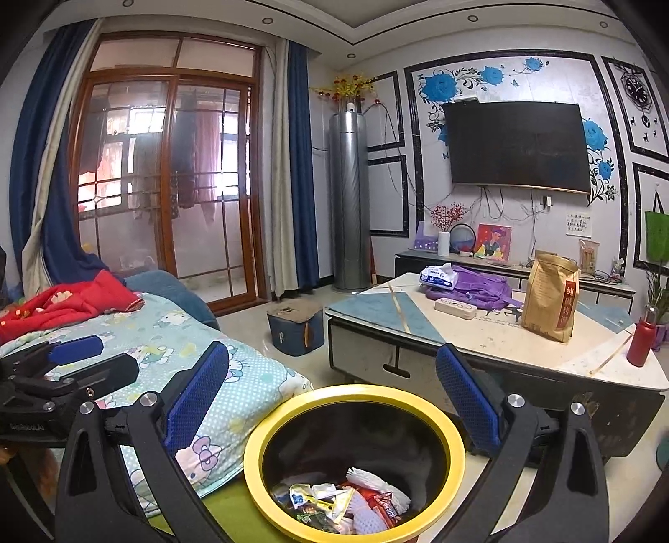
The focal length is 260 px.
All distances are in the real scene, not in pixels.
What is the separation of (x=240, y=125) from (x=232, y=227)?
98.7 cm

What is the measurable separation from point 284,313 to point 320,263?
1257 mm

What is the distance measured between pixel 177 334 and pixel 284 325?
3.133 ft

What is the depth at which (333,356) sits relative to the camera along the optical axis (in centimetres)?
100.4

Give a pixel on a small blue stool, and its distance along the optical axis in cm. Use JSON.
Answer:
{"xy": [295, 326], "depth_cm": 136.9}

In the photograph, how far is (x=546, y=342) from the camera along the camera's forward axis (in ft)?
1.82

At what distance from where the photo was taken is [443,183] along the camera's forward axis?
6.663ft

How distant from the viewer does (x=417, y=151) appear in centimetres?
213.4

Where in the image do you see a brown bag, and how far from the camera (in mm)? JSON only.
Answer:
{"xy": [550, 297], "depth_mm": 552}

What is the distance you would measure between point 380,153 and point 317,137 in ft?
2.22

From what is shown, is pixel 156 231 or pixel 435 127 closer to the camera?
pixel 156 231

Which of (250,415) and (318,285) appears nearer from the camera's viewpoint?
(250,415)

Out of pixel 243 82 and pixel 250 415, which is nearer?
pixel 250 415

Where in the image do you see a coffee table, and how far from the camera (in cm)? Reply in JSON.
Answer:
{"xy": [481, 338], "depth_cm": 65.7}

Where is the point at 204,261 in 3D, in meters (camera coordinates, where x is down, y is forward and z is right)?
(-0.118, 2.024, -1.104)

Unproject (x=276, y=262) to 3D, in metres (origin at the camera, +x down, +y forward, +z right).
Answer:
(-0.106, 2.237, -0.495)

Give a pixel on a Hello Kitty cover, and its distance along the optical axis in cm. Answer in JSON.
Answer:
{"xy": [175, 334], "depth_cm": 44.7}

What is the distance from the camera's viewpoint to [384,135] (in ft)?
7.62

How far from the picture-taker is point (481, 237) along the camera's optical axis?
1865 mm

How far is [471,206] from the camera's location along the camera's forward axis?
188.9cm

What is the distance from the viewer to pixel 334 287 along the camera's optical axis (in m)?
2.67
